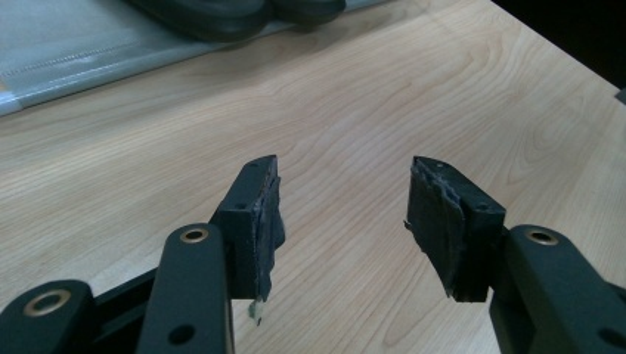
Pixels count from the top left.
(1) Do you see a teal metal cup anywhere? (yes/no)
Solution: No
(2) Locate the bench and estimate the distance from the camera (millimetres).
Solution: (148,148), 196 mm
